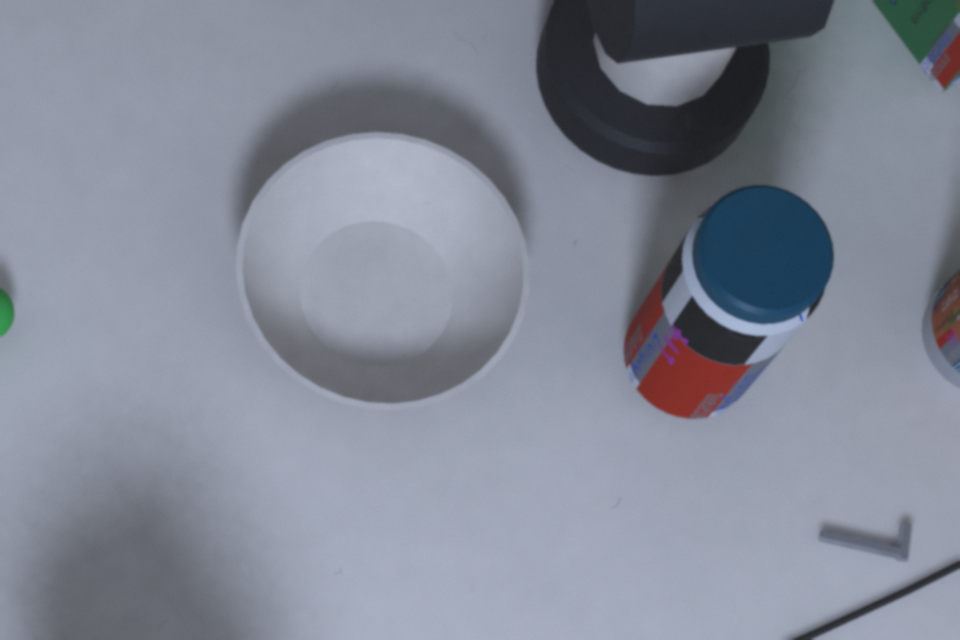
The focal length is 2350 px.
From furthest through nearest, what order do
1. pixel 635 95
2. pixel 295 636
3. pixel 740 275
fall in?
pixel 635 95, pixel 295 636, pixel 740 275

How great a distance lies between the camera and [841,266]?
3.689 ft

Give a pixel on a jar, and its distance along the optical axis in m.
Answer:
(728,301), 0.951 m

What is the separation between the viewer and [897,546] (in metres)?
1.08

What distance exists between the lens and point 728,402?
1068 mm

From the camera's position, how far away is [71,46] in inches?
43.47

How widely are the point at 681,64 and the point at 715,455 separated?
0.593 ft

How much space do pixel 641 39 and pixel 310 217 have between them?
18.4cm

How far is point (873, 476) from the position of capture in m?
1.09

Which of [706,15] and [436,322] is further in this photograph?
[436,322]

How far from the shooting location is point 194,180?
1091 mm

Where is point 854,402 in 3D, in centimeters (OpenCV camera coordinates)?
(17.6, 3.9, 110.3)

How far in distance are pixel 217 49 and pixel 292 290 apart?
0.13 metres

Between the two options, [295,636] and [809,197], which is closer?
[295,636]

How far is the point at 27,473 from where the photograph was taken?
1036 mm

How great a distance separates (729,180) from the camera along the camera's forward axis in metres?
1.13

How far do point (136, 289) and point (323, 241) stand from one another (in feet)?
0.29

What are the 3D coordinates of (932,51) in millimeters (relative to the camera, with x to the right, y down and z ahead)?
(221, -131, 1148)
